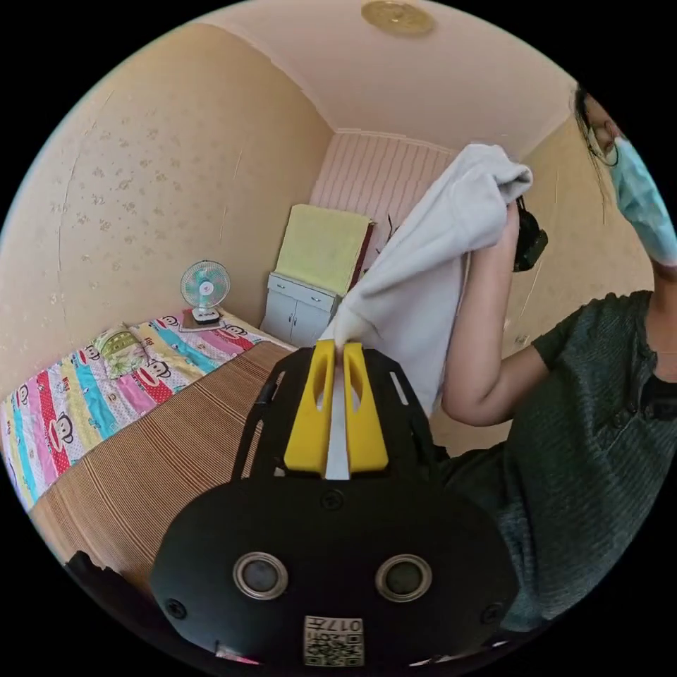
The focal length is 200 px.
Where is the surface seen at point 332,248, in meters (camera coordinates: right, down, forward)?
(-0.107, -1.171, 2.246)

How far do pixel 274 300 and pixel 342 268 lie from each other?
3.131ft

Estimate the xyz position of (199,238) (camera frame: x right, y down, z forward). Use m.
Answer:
(-1.179, -0.880, 1.252)

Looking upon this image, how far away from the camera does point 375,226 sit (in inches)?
93.79

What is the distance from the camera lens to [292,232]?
229.6 cm

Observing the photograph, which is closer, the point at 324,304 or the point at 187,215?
the point at 187,215

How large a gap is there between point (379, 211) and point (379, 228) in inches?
9.66

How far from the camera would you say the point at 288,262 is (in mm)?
2394

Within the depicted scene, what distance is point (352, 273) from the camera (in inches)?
89.31

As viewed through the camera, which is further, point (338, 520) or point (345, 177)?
point (345, 177)

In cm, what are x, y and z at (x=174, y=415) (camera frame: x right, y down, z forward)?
(-73.5, 31.1, 65.5)

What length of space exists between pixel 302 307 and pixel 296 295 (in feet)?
0.532

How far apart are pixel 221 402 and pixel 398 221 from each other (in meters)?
2.759

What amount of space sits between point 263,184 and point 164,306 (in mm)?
1551

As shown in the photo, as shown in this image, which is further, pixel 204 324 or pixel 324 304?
pixel 324 304

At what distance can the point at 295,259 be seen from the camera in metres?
2.365

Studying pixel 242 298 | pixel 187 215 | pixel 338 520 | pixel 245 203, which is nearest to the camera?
pixel 338 520

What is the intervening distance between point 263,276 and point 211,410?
196.4cm

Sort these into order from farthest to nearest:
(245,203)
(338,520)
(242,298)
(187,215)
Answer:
(242,298) → (245,203) → (187,215) → (338,520)

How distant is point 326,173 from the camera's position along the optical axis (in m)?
2.309

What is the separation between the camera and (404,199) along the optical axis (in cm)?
220.9

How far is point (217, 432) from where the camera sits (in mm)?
687

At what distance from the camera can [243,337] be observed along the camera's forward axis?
1.361 m
